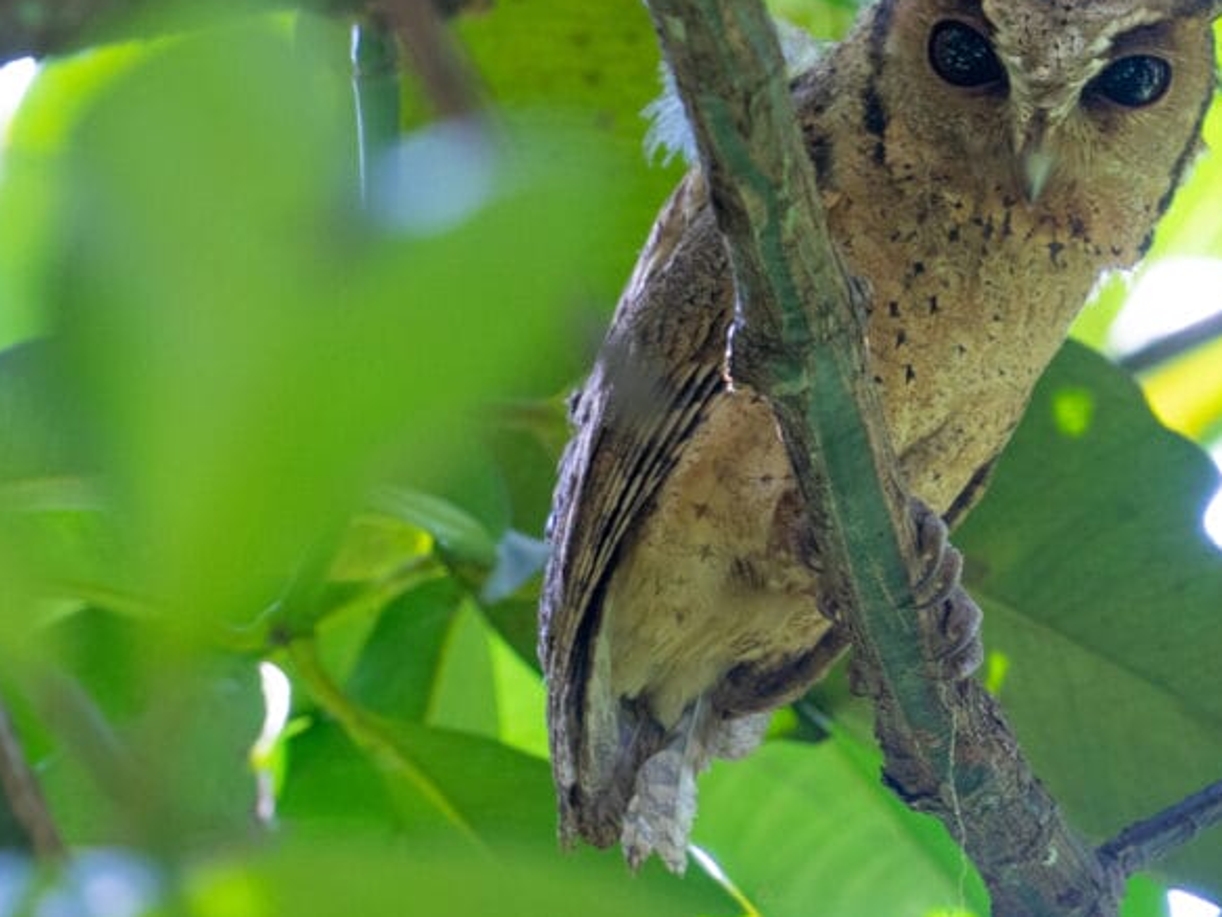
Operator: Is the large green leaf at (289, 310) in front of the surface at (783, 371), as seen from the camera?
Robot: yes
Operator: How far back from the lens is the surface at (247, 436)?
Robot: 48.2 centimeters
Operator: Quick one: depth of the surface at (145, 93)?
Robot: 47.5 centimeters
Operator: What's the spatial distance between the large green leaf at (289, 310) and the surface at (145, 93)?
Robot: 3.9 centimeters
